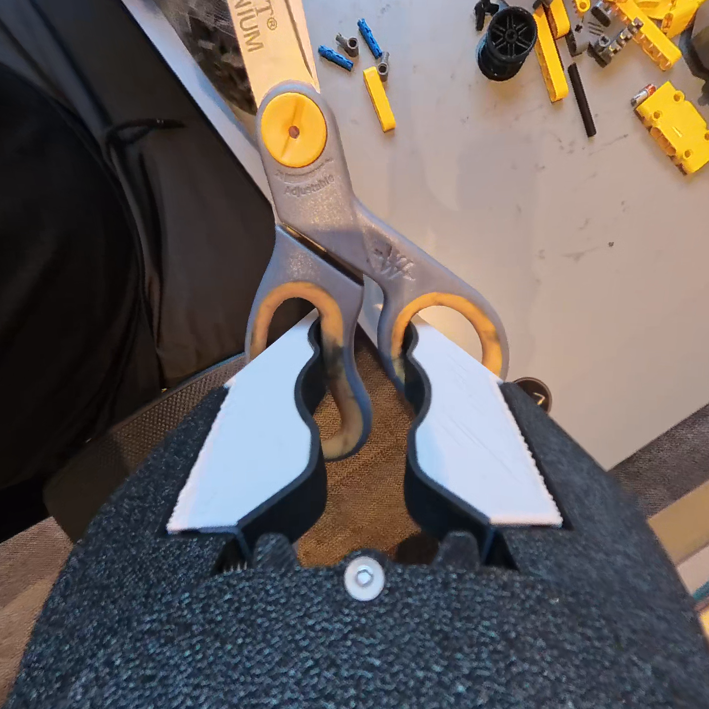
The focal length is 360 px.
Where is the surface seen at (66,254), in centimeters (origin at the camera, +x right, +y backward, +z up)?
(-20.8, -26.7, 7.3)

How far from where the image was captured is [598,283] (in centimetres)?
24.0

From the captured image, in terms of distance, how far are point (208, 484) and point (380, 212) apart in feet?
0.709

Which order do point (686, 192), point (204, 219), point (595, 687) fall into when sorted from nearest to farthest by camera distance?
point (595, 687), point (686, 192), point (204, 219)

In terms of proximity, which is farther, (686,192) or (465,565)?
(686,192)

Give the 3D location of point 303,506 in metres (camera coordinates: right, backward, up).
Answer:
(-0.010, -0.071, -0.030)

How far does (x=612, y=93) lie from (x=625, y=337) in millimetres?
163

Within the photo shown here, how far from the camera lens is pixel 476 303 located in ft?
0.367

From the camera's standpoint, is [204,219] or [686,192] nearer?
[686,192]

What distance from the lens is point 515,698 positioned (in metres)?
0.041

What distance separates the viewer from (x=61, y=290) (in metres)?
0.267

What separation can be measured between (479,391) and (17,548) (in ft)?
4.712

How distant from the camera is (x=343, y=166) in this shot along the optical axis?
0.319 ft

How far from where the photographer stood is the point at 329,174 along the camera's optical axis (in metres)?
0.097

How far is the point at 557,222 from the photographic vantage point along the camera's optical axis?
0.238 meters

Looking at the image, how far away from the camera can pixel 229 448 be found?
0.255 feet

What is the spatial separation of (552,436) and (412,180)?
0.211 meters

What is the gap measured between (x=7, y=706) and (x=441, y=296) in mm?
114

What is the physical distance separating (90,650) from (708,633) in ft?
0.836

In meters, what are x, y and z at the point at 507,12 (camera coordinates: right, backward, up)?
(0.092, -0.210, 0.207)

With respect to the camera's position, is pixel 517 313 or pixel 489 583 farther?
pixel 517 313

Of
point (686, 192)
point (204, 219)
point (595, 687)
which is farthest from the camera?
point (204, 219)

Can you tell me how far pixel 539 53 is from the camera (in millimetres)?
225
